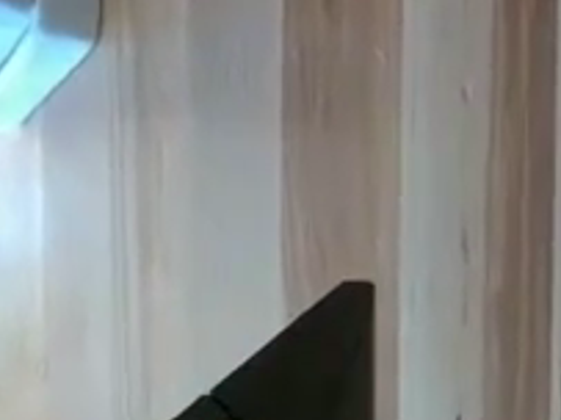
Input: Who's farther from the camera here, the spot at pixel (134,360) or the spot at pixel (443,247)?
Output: In this photo, of the spot at pixel (134,360) and the spot at pixel (443,247), the more distant one is the spot at pixel (134,360).
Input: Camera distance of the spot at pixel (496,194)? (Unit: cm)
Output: As far as I can tell, the spot at pixel (496,194) is 19.8 cm from the camera.
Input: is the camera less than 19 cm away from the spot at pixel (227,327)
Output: nope
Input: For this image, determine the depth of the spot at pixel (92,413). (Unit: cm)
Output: In this image, the depth of the spot at pixel (92,413) is roughly 33.5 cm.
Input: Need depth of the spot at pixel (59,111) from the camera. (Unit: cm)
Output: The spot at pixel (59,111) appears at a camera distance of 34.1 cm.
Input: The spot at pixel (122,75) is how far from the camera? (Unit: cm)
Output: The camera is separated from the spot at pixel (122,75) by 30.9 cm.
